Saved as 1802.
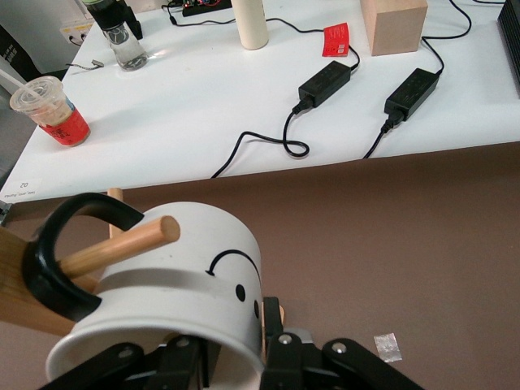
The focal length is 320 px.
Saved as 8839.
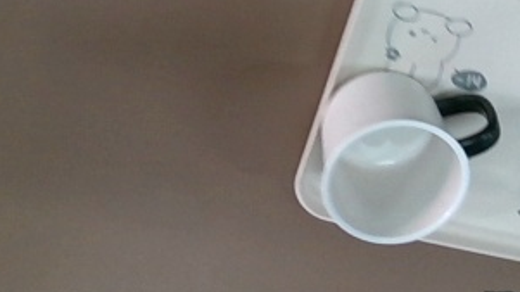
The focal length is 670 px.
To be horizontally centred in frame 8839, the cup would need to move left.
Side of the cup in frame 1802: left.
